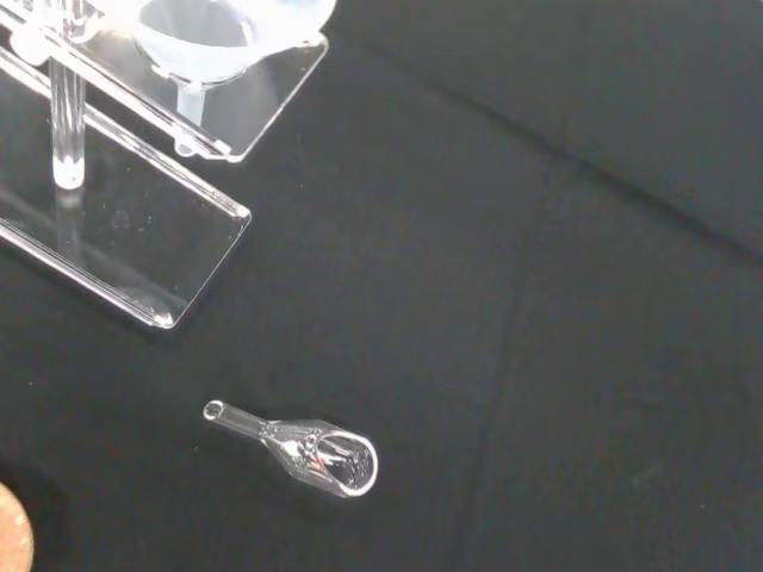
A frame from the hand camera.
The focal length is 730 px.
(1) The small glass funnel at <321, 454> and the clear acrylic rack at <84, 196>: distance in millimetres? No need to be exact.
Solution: About 211 mm apart.
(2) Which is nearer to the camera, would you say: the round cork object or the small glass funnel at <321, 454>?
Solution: The closer one is the round cork object.
